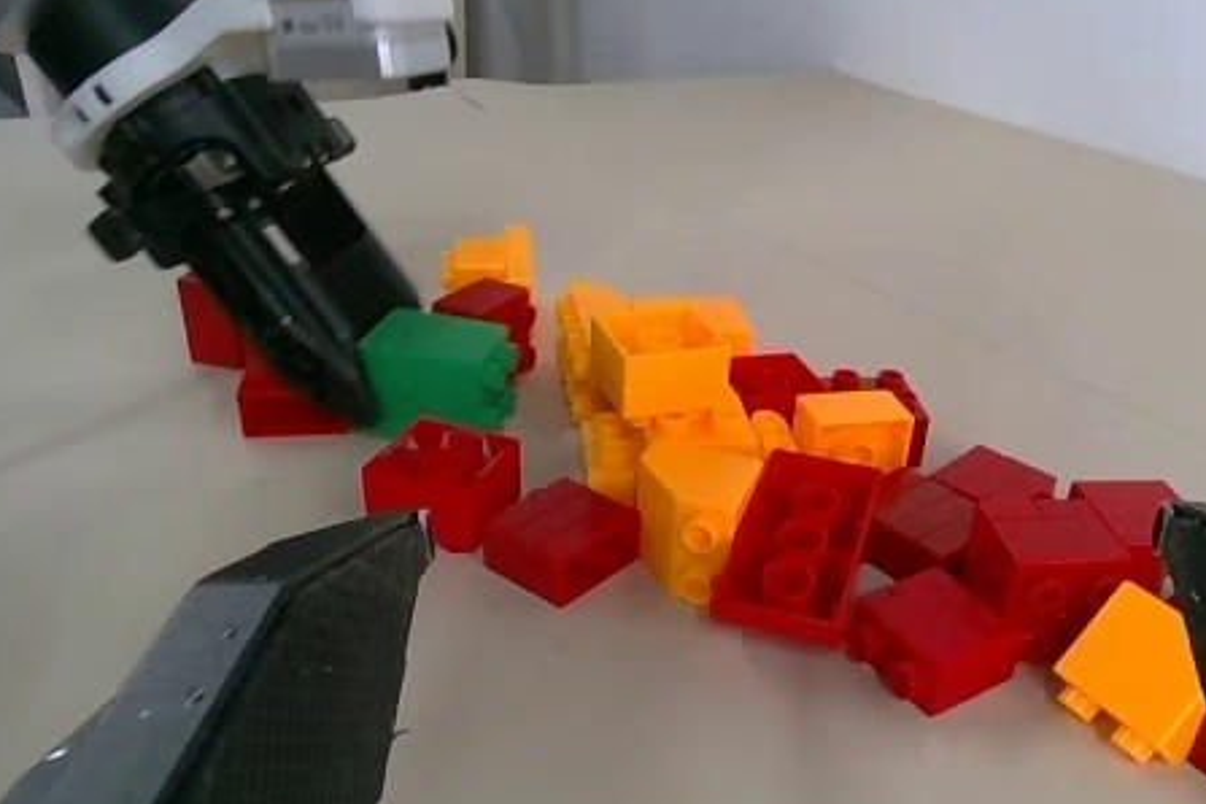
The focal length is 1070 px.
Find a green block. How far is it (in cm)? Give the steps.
Position in the image: (435, 365)
Endpoints: (367, 374), (515, 363)
Size in pixels = √((515 - 367)² + (374 - 363)²) = 148 px
Real size ≈ 4.3 cm
Distance from the camera = focal length · real size / size in pixels = 1070 · 4.3 / 148 = 31.1 cm
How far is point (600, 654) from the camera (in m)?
0.257
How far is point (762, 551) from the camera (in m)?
0.270
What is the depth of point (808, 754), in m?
0.234
